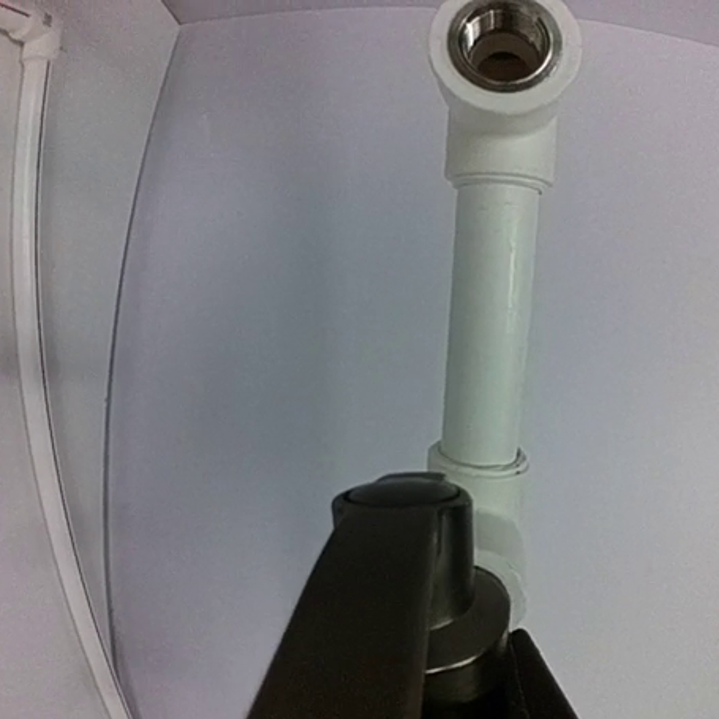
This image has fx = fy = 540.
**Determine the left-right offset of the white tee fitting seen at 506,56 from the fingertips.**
About 2.2 cm to the right, I think.

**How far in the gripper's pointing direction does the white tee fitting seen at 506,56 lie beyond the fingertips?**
7.8 cm more.

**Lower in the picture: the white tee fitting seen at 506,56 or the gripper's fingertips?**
The gripper's fingertips are lower in the picture.

